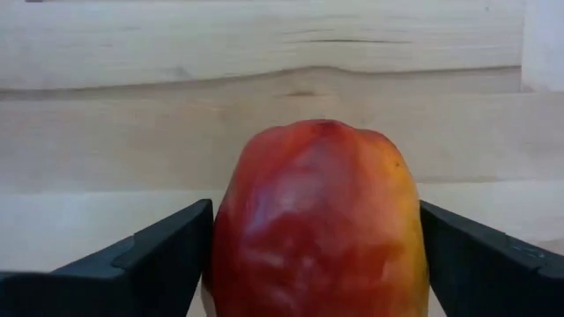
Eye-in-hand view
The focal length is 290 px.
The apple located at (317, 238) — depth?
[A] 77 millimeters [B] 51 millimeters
[A] 77 millimeters

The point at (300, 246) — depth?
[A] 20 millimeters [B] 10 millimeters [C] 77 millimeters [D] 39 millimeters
[C] 77 millimeters

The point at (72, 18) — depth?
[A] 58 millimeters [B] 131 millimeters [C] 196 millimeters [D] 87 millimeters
[B] 131 millimeters

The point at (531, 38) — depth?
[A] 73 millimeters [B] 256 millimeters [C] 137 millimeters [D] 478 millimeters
[C] 137 millimeters

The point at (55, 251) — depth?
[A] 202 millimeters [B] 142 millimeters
[B] 142 millimeters

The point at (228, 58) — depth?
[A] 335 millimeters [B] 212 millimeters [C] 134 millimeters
[C] 134 millimeters

